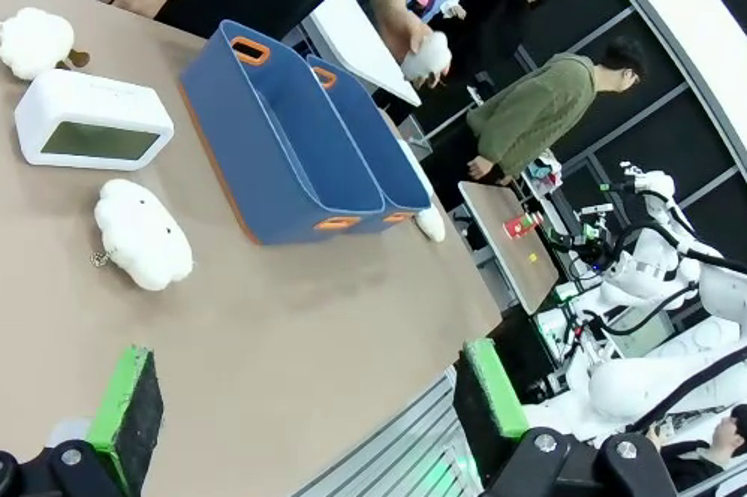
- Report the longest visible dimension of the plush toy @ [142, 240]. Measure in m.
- Around 0.095 m
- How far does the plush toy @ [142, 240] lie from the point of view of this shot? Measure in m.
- Around 0.410 m
